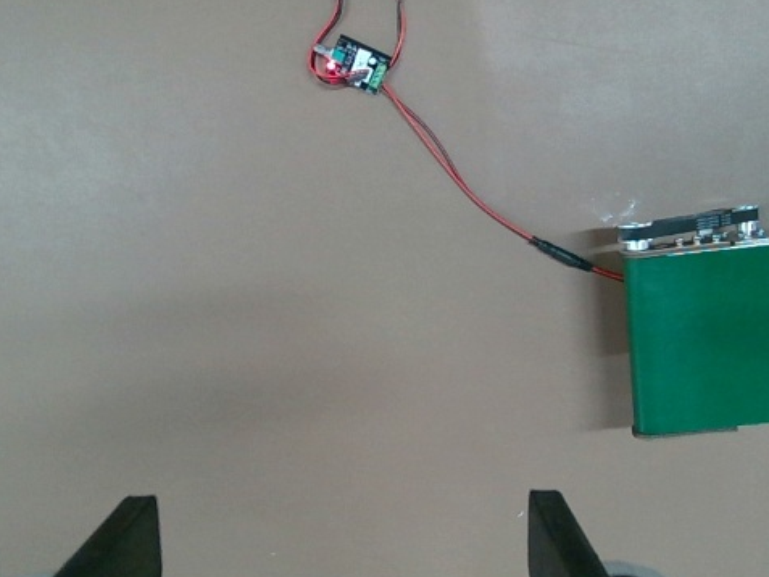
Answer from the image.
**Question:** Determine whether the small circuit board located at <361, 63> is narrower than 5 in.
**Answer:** yes

